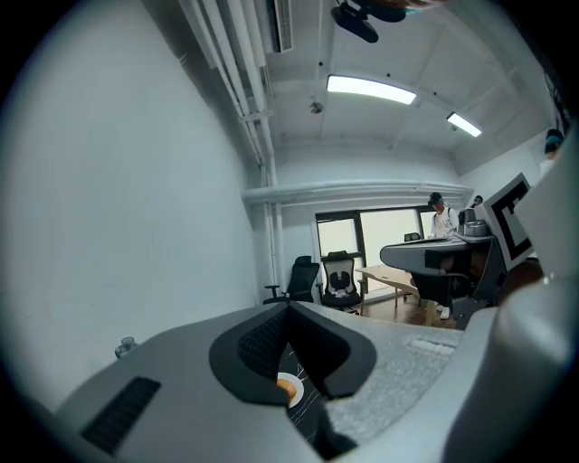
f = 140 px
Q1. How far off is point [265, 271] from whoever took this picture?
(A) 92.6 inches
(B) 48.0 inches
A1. (A) 92.6 inches

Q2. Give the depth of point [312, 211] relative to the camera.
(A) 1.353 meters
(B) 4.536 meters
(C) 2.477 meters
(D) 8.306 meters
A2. (C) 2.477 meters

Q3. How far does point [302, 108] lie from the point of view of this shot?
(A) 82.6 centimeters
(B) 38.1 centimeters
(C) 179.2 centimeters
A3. (C) 179.2 centimeters

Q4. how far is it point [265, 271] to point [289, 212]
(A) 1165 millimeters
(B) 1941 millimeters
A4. (A) 1165 millimeters

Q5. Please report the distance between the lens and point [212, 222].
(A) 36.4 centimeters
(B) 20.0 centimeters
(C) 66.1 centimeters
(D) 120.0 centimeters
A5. (D) 120.0 centimeters

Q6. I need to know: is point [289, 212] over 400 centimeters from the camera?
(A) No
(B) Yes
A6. (A) No

